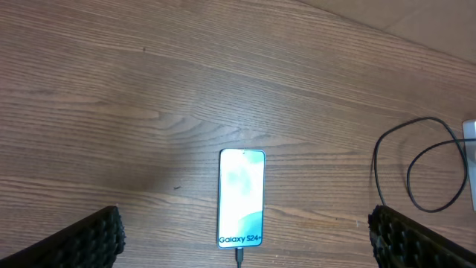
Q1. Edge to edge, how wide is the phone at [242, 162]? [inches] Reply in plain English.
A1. The width across the phone at [242, 162] works out to 3.0 in.

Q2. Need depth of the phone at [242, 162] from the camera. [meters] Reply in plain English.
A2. The phone at [242, 162] appears at a camera distance of 0.392 m.

